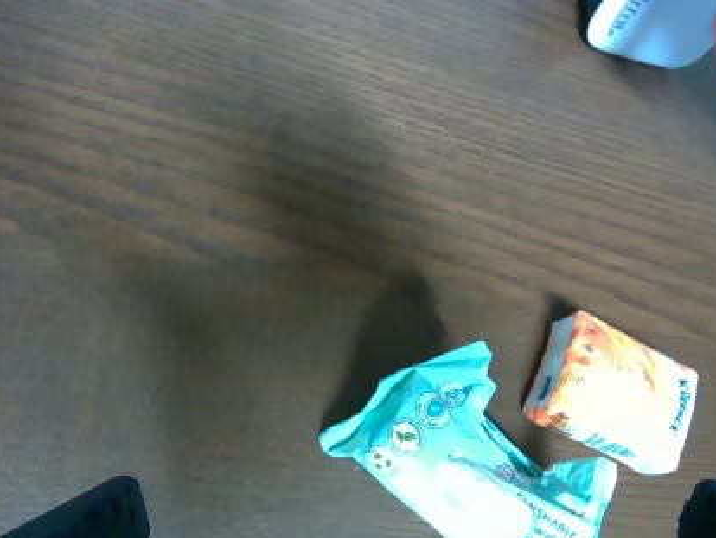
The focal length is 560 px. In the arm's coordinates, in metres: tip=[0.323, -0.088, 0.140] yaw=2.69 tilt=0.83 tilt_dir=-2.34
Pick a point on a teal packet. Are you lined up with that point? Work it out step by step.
Teal packet: pixel (516, 511)
Where the gripper would land, going straight down: (288, 504)
Offset right in the image ≈ 0.078 m
Offset up in the image ≈ -0.001 m
Image right, in the arm's axes = (cos(yaw), sin(yaw)) = (cos(2.69), sin(2.69)) = (-0.900, 0.436)
Image up, in the arm's axes = (-sin(yaw), cos(yaw)) = (-0.436, -0.900)
Move = offset right × image right + offset up × image up = 0.078 × (-0.900, 0.436) + (-0.001) × (-0.436, -0.900) = (-0.070, 0.035) m
New position = tip + move = (0.323, -0.088) + (-0.070, 0.035) = (0.253, -0.053) m
Distance to move = √((-0.070)² + 0.035²) = 0.078 m
Lined up (within 0.02 m)? 0.078 ≥ 0.02, so no
